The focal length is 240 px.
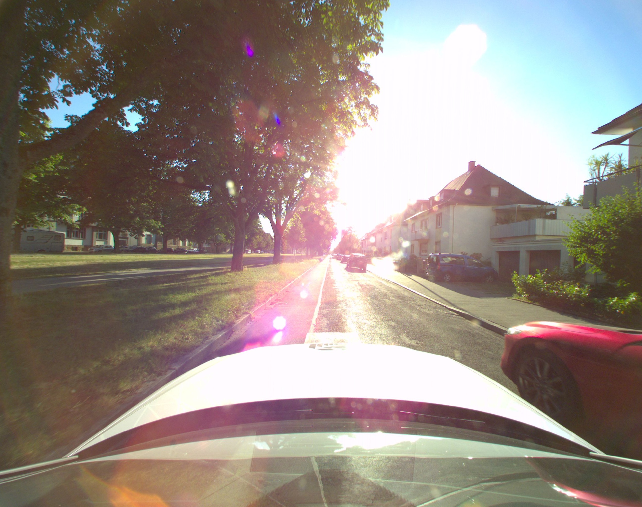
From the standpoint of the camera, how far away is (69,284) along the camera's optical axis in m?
7.48

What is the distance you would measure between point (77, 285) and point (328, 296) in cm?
788

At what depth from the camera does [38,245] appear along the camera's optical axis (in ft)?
89.0

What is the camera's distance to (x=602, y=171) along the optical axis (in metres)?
9.02

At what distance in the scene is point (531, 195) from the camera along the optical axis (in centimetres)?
2459

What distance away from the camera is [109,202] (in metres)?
8.89

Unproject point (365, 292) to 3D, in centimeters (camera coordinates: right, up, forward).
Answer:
(166, -167, 1007)

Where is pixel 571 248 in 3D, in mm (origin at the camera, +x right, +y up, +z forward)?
(7943, 103, 7759)

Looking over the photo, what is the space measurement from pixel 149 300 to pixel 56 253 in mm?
36493

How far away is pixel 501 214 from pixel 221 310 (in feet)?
90.8

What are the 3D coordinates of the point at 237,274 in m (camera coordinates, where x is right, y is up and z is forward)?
(-4.56, -1.17, 12.49)

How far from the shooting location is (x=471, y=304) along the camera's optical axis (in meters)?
8.53

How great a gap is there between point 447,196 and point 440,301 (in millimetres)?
21418

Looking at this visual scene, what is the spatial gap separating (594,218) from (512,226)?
55.1 ft

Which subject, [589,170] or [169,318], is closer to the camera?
[169,318]

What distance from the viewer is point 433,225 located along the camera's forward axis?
27.9 m

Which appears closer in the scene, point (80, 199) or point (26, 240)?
point (80, 199)

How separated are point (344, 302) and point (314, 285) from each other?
447cm

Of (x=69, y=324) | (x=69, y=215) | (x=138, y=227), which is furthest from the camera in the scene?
(x=138, y=227)

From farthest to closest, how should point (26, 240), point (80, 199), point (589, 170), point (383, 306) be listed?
point (26, 240)
point (589, 170)
point (80, 199)
point (383, 306)

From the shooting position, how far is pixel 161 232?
44.2 m

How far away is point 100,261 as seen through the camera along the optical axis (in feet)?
67.8

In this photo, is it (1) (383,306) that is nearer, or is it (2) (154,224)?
(1) (383,306)
